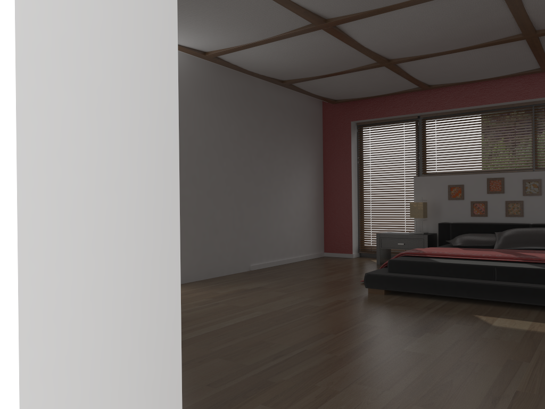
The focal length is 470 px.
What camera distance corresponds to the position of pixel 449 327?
3.15 metres

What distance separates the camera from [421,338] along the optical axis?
9.50 ft

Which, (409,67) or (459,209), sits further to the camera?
(459,209)

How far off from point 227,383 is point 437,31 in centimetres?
342

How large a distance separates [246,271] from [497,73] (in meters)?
3.82

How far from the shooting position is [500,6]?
3701 mm

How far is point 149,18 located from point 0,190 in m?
0.26

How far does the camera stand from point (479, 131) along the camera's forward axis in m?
6.35

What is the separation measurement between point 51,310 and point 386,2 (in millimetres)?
3693

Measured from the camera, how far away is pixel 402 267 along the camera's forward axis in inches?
171

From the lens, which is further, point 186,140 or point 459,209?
point 459,209

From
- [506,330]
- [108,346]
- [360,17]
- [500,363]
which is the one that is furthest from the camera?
[360,17]

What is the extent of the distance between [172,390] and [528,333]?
3024mm

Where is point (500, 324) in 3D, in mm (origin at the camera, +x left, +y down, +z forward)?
(-1559, 817, 3227)

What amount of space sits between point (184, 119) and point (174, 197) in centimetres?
469

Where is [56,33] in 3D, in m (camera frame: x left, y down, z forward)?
(0.21, -0.17, 0.46)

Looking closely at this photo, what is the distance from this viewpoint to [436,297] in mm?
4165

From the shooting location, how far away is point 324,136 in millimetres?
7538

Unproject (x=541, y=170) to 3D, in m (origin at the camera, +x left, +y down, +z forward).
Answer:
(-3.37, -0.42, 5.92)

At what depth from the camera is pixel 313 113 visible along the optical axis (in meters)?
7.33

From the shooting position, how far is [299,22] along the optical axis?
13.1ft

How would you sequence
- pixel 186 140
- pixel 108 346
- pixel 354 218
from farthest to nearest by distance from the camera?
pixel 354 218, pixel 186 140, pixel 108 346

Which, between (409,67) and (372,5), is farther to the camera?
(409,67)
